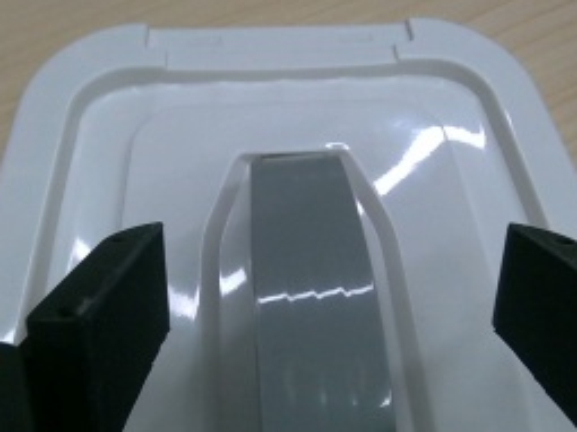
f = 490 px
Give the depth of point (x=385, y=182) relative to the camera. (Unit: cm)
about 15.5 cm
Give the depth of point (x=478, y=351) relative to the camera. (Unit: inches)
about 5.3 in
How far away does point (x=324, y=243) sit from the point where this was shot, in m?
about 0.110 m
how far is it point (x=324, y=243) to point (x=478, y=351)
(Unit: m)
about 0.060 m
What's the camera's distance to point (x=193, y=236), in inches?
about 5.7 in
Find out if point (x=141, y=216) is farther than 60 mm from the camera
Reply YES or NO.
YES
